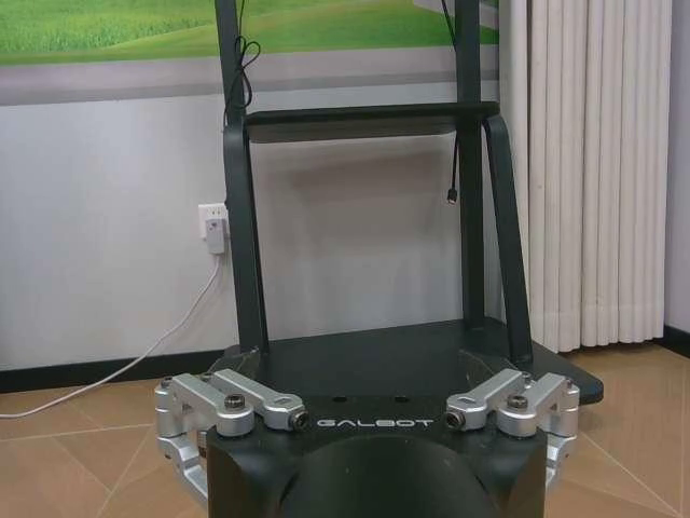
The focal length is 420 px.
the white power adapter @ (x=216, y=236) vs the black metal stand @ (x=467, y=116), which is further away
the white power adapter

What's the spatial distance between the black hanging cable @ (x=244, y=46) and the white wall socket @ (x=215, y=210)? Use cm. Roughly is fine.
about 38 cm

